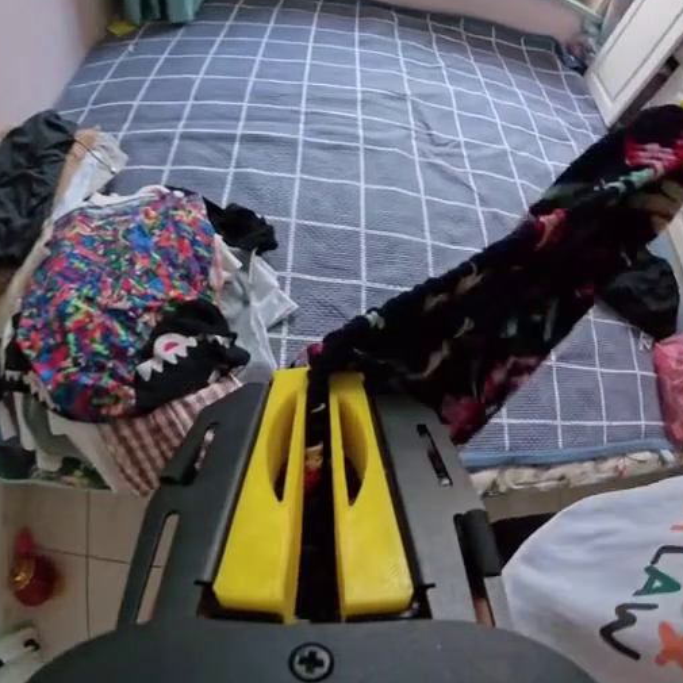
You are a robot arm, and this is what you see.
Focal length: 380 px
depth reading for the bed @ (365, 103) (centimeters):
116
the spot at (486, 156) or the spot at (250, 203) farther away:
spot at (486, 156)
more distant: the spot at (541, 108) or the spot at (271, 65):
spot at (541, 108)
farther object (the spot at (8, 540) | the spot at (152, 207)):
spot at (8, 540)
camera range to the spot at (234, 114) (centimeters):
104
